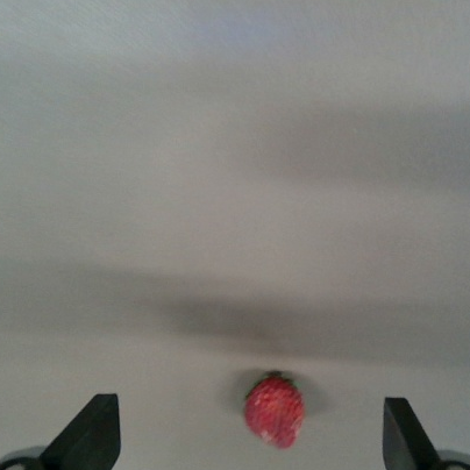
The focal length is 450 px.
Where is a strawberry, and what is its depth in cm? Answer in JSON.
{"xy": [273, 410], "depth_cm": 21.4}
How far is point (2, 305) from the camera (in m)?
0.218
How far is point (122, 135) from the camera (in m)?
0.188
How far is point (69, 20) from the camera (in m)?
0.171
